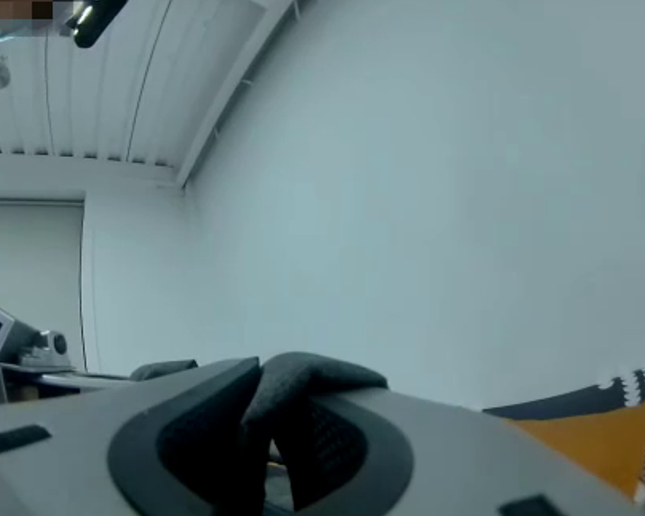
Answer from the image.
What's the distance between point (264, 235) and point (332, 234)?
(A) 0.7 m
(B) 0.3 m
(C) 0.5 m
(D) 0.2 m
(C)
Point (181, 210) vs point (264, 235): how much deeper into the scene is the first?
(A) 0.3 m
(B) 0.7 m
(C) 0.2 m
(B)
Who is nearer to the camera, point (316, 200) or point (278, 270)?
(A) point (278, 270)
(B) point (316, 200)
(B)
